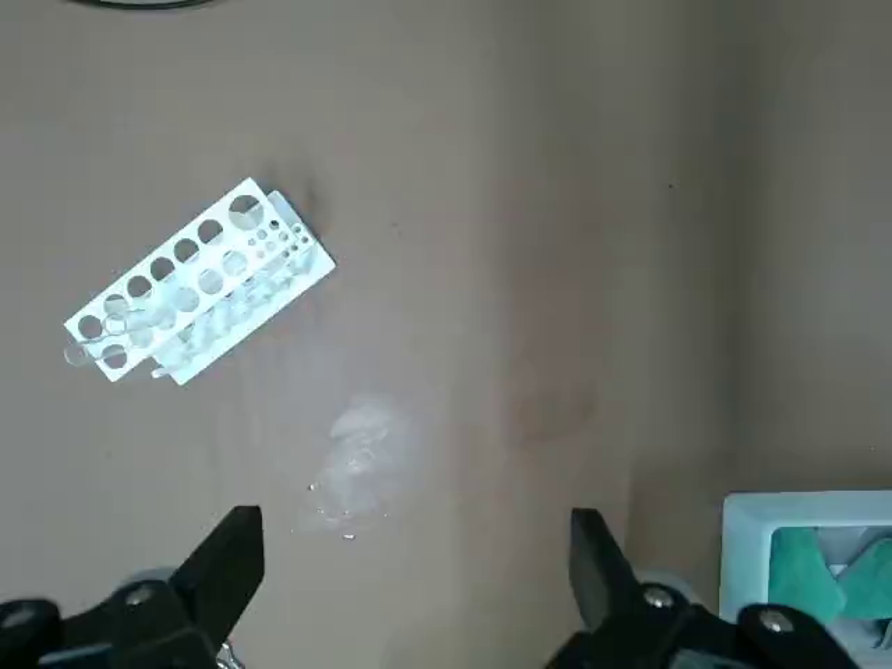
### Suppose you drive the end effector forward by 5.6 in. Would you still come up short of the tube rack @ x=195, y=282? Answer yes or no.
Yes

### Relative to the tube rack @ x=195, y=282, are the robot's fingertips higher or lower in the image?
Lower

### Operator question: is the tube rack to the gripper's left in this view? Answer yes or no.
Yes

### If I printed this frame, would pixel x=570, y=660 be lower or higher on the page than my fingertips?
Lower

